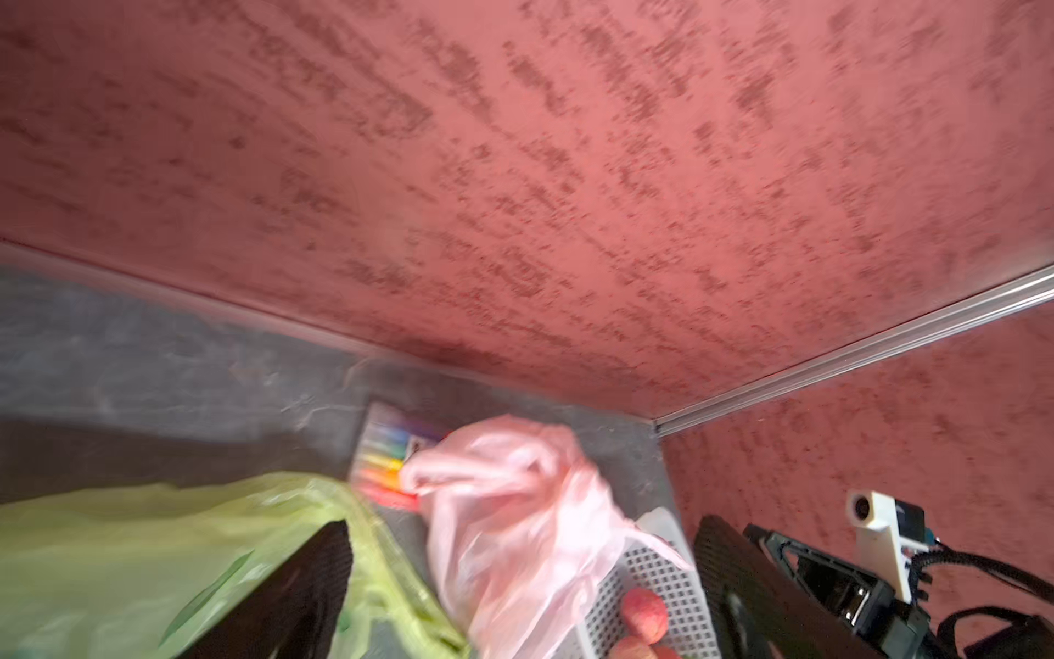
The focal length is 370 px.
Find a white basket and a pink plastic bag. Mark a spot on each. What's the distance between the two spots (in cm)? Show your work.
White basket: at (642, 568), depth ≈ 56.5 cm
Pink plastic bag: at (528, 529), depth ≈ 35.1 cm
Gap across the image ≈ 24.2 cm
Depth gap = 56.5 - 35.1 = 21.4 cm
Straight-line distance = √(gap across the image² + depth gap²) = √(24.2² + 21.4²) = 32.3 cm
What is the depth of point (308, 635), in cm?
8.0
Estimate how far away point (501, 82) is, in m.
0.237
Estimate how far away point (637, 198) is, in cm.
32.5
